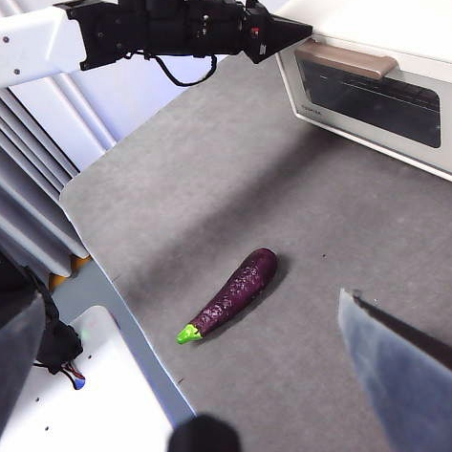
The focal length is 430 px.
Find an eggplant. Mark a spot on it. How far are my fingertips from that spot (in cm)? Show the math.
Where the fingertips would meet: pixel (197, 304), depth: about 13.4 cm
Eggplant: pixel (252, 275), depth: about 55.4 cm
Forward = object depth - fingertip depth = 55.4 - 13.4 = 42.0 cm
Right of the fingertips: about 7.1 cm
Down from the fingertips: about 4.4 cm
Distance = sqrt(forward^2 + right^2 + down^2) = sqrt(42.0^2 + 7.1^2 + 4.4^2) = 42.8 cm
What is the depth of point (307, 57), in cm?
54.5
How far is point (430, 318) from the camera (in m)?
0.47
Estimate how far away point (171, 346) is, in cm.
57.9
